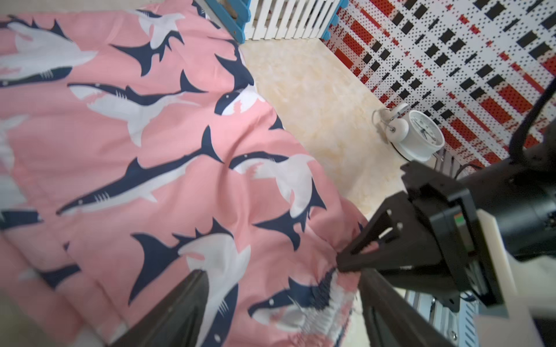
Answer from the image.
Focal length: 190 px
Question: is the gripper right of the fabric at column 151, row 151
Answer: Yes.

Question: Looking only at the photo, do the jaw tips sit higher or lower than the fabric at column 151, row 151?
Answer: In the photo, the jaw tips appear lower than the fabric at column 151, row 151.

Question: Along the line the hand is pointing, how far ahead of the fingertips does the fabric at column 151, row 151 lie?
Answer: About 136 millimeters along the axis.

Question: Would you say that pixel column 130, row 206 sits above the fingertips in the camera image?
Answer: Yes.

